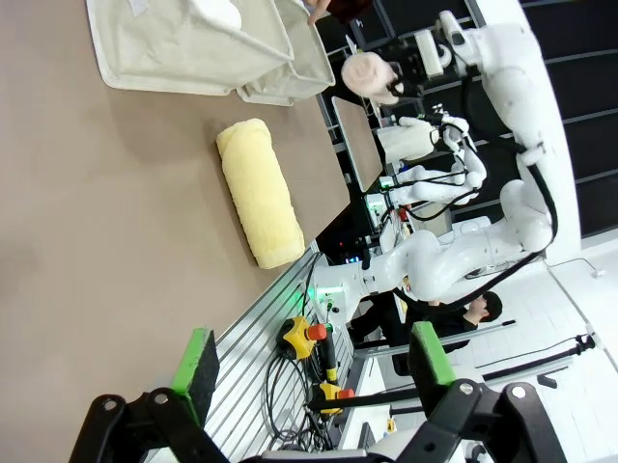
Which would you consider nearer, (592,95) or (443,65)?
(443,65)

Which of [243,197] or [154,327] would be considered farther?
[243,197]

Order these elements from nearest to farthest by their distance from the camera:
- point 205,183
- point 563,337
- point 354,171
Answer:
point 205,183 → point 354,171 → point 563,337

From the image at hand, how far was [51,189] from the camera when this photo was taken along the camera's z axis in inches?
9.34

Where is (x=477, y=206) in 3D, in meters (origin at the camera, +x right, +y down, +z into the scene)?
(2.395, -0.427, 4.560)

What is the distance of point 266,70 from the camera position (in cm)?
48.7

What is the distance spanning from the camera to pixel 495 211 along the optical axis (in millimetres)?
4517

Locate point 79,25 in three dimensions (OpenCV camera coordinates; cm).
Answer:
(-25.3, -23.4, 27.6)

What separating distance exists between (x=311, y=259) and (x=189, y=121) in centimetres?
70.5

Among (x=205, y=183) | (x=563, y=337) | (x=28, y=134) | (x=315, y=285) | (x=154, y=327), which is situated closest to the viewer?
(x=28, y=134)

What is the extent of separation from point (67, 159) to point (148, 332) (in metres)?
0.179

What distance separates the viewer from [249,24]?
20.15 inches

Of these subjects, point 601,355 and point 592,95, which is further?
point 592,95

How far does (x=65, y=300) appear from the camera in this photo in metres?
0.230

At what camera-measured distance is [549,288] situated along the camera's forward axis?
147.83 inches

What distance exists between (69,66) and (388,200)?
2.011 metres

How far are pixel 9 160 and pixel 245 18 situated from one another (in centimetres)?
45.9

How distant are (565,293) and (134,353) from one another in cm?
466.9

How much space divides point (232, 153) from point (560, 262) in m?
5.410

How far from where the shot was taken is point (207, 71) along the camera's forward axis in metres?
0.394

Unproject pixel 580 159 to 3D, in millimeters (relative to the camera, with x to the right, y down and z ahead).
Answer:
(3877, -1102, 3823)

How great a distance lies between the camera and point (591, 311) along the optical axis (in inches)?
117.42

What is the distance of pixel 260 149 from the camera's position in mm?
472
